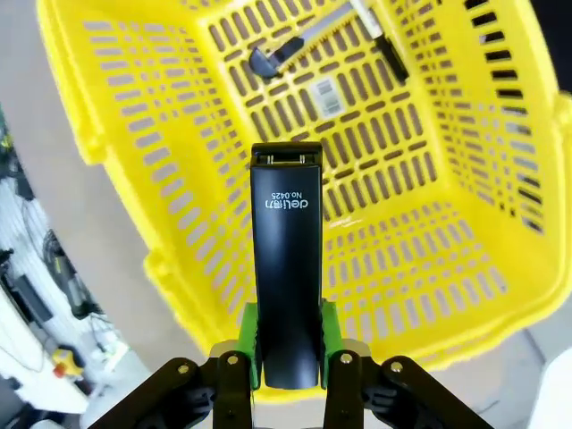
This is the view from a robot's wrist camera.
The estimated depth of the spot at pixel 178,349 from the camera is 49 cm.
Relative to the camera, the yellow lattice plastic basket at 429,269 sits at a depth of 25 cm.
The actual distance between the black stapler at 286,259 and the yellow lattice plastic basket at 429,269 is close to 18 cm.
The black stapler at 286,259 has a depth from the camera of 12 cm.
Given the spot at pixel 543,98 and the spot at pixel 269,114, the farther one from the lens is the spot at pixel 269,114.
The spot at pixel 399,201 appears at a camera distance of 34 cm.
